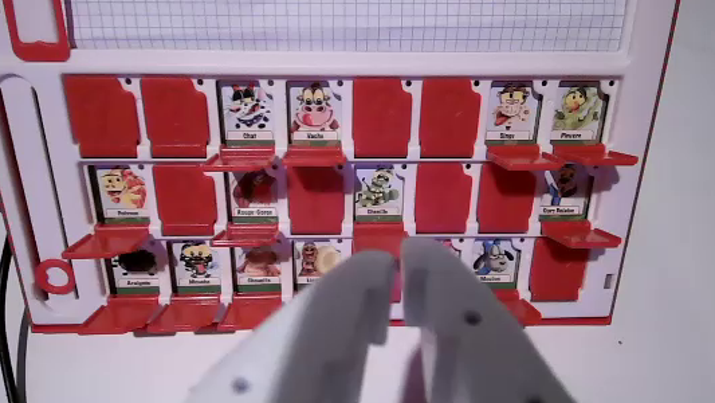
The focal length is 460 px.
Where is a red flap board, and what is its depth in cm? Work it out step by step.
Pixel: (102, 113)
Edges: (97, 77), (108, 156)
Span in the image = √((108 - 97)² + (156 - 77)²) = 80 px
Actual span ≈ 3.5 cm
Depth = focal length × actual span / span in the image = 460 × 3.5 / 80 = 20.1 cm
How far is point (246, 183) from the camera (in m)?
0.228
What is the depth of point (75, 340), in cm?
25.2
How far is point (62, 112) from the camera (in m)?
0.208
